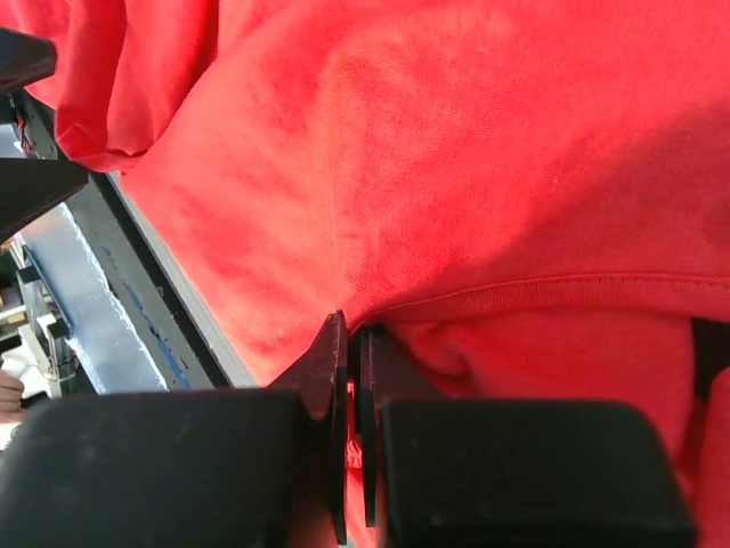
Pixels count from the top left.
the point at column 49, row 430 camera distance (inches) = 1.3
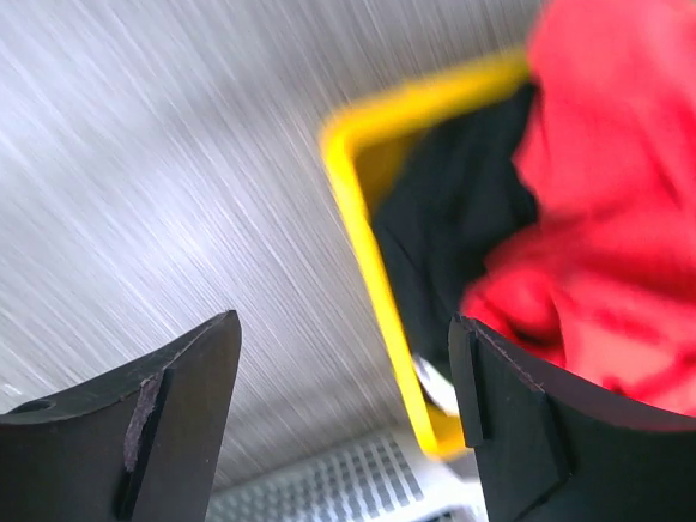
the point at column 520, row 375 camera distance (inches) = 3.7
